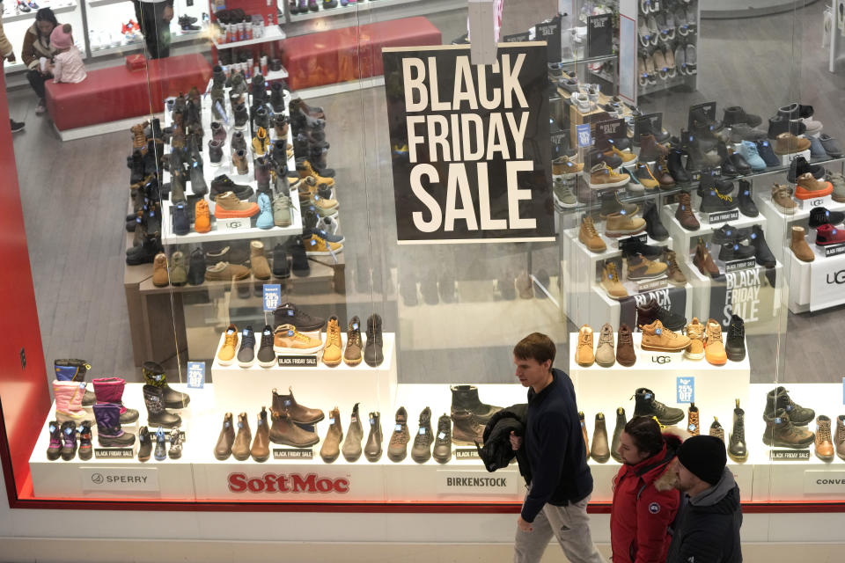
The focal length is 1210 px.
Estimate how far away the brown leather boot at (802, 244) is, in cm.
667.2
